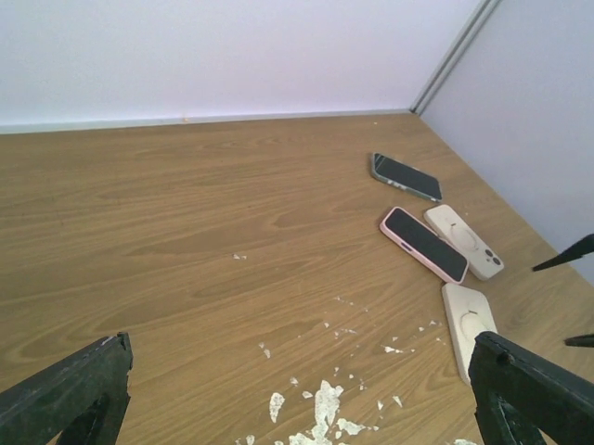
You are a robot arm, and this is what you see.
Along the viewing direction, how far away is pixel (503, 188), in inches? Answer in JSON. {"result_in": 33.5}
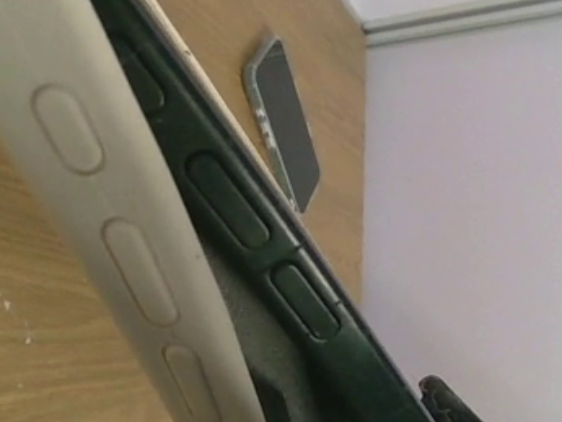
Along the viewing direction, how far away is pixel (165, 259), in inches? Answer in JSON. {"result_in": 2.4}
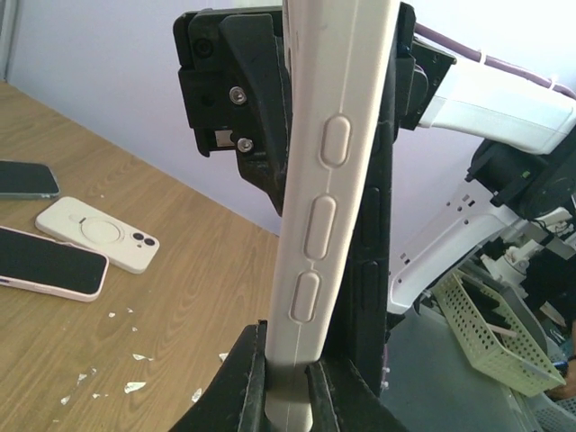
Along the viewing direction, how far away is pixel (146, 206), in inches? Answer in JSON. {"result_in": 23.6}
